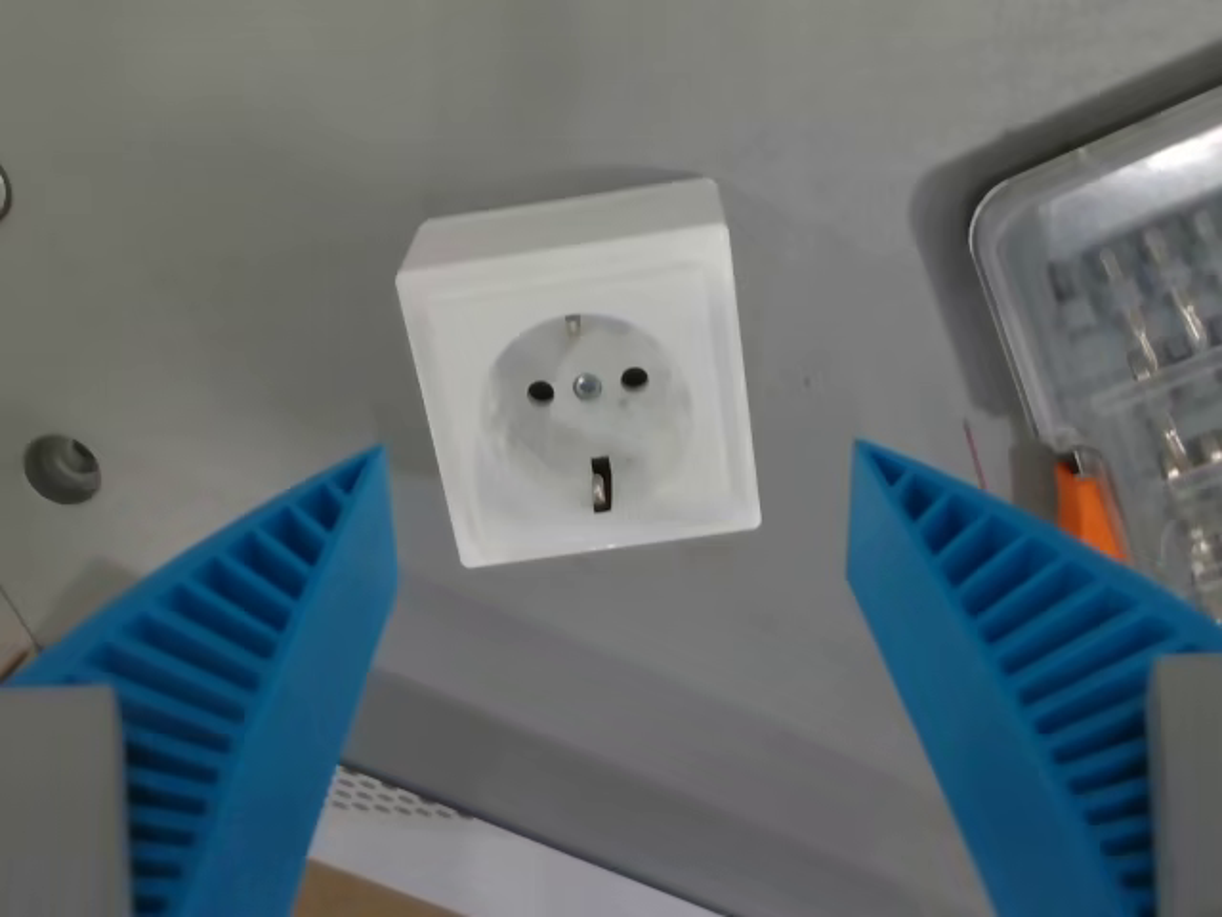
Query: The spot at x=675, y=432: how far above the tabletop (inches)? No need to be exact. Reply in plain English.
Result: Its height is 2 inches.
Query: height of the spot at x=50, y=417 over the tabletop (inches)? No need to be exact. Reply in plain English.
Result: Its height is 0 inches.
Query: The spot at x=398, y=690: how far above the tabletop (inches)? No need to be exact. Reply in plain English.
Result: It's 0 inches up.
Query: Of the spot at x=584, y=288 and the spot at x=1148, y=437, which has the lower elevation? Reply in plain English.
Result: The spot at x=1148, y=437 is lower.
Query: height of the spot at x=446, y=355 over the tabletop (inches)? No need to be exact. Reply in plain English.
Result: Its height is 2 inches.
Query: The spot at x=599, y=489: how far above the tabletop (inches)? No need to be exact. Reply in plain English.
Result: It's 2 inches up.
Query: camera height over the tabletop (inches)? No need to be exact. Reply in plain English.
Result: The camera is at 10 inches.
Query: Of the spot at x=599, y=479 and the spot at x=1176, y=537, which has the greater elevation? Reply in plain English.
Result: It's the spot at x=599, y=479.
